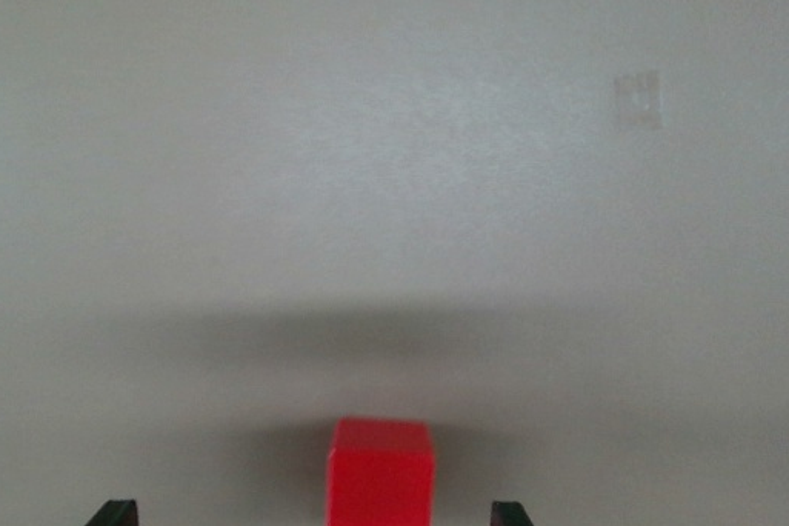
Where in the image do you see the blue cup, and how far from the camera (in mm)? Not found.
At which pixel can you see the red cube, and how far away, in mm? (379, 483), 275mm
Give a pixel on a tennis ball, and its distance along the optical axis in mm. Not in the image.
